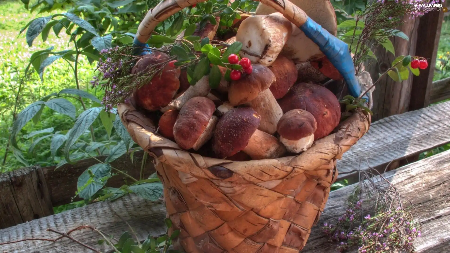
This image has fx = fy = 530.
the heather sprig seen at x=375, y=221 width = 11.9 cm
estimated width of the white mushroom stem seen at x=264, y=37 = 6.6 cm
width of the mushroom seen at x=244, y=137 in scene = 6.3 cm
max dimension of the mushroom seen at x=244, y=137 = 9.0 cm
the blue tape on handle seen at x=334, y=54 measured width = 3.1 cm
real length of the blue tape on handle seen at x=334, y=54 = 13.7 cm
